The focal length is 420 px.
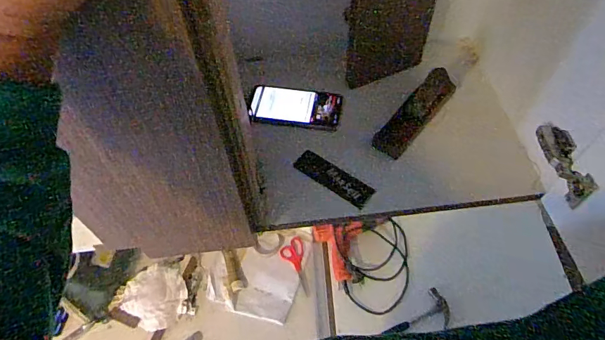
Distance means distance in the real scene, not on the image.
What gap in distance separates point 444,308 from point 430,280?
0.267ft

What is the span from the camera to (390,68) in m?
0.700

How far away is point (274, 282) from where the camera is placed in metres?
1.202

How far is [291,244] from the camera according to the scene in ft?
4.077

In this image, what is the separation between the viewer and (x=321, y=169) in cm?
66.9

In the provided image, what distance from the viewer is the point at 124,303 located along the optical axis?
3.837ft

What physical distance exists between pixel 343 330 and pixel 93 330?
681 millimetres

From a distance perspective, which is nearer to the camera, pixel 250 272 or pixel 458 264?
pixel 458 264

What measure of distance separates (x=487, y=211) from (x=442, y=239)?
0.469 feet

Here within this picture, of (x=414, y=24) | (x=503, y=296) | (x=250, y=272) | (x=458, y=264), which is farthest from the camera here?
(x=250, y=272)

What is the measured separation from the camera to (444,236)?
1.140 m

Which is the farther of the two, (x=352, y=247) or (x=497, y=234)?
(x=352, y=247)

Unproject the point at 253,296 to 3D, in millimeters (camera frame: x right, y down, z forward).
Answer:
(-139, 361, 1185)

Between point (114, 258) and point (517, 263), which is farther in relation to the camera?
point (114, 258)

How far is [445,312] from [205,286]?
0.654 meters

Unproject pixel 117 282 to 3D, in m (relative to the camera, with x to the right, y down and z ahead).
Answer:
(-0.516, 0.313, 1.165)

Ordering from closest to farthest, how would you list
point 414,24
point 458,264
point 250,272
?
point 414,24
point 458,264
point 250,272

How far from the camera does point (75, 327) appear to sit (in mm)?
1132

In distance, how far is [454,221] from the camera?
112.9 centimetres

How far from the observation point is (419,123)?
0.699 meters

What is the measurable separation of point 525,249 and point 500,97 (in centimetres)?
46.3

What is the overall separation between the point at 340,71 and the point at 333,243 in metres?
0.591

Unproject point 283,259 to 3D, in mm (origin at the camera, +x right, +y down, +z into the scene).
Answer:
(-57, 264, 1228)
